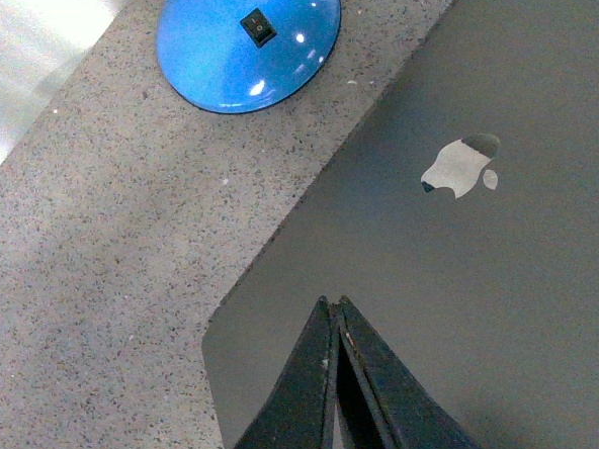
| shiny apple logo position in the image | column 461, row 165 |
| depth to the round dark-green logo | Not in frame |
